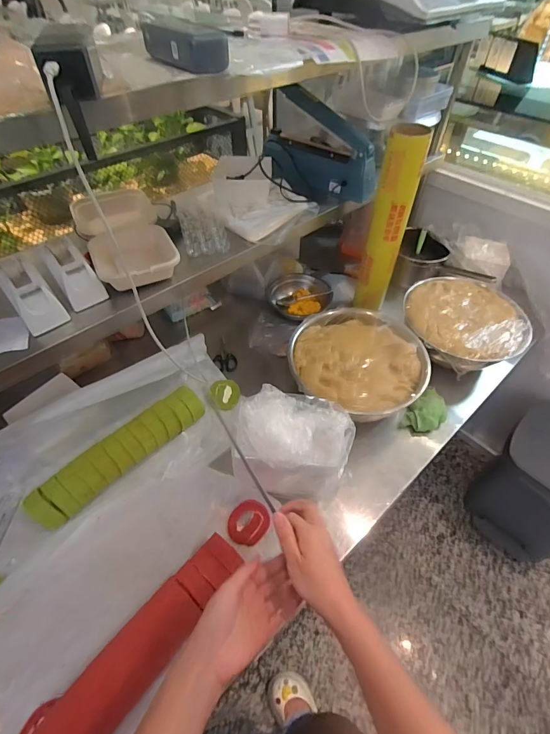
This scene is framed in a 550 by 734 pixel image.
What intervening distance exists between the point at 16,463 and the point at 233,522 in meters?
0.456

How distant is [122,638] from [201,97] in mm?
2291

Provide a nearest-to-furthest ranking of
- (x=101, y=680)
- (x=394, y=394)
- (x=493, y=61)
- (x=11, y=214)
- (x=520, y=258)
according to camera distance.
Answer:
(x=101, y=680), (x=394, y=394), (x=11, y=214), (x=520, y=258), (x=493, y=61)

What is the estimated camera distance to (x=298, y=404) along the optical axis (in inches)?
24.63

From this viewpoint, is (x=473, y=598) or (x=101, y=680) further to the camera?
(x=473, y=598)

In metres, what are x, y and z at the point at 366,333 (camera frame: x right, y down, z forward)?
(0.211, -0.079, 0.849)

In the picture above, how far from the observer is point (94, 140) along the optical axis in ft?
3.904

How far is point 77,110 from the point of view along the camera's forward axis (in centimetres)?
35.8

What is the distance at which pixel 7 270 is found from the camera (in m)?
0.572

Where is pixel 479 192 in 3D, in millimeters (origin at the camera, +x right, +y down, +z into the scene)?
(639, -549, 1131)

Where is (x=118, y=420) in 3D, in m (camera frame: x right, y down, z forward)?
(-0.354, 0.118, 0.822)

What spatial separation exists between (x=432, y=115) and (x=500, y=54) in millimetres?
714

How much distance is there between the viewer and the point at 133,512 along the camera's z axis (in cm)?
68.7

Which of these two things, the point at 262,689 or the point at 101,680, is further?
the point at 262,689

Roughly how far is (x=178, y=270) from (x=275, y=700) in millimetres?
1260

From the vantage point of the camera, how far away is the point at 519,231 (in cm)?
110.2

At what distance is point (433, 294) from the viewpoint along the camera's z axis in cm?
93.5

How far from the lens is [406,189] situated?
0.777m

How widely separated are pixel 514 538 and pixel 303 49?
1724mm

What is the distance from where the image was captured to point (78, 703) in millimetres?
499

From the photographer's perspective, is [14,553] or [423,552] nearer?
[14,553]

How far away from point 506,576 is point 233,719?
41.13 inches

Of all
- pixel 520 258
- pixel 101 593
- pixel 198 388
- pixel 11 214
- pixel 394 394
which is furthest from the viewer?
pixel 520 258
